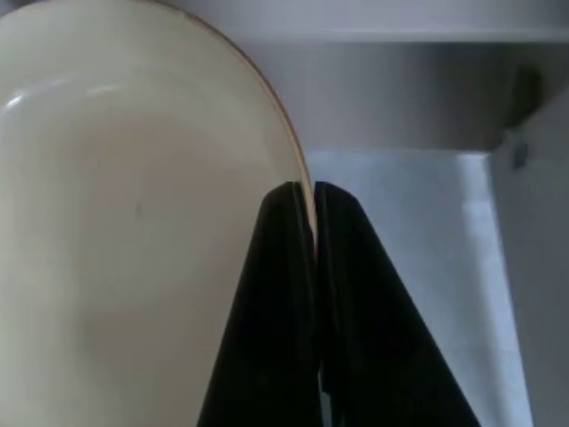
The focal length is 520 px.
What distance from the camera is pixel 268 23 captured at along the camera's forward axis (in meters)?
0.36

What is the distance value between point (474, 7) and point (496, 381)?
54.1 centimetres

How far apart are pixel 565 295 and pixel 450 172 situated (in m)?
0.31

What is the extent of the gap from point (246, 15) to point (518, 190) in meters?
0.33

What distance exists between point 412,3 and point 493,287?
1.597 ft

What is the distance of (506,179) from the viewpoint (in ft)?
1.80

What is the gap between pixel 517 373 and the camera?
28.13 inches

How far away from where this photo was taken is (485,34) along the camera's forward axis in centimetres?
34.9

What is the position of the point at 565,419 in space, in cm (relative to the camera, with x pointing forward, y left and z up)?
(48.4, -25.8, -19.1)

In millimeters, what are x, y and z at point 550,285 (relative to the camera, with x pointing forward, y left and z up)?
(475, -240, -66)

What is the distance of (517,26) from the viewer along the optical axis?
1.132 feet

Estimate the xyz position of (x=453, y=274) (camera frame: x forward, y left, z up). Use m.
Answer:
(0.728, -0.234, -0.086)

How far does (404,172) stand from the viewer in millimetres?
743

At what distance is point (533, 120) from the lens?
48.0cm

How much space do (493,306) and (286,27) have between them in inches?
20.77

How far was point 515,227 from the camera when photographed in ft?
1.74

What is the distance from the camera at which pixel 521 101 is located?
494mm
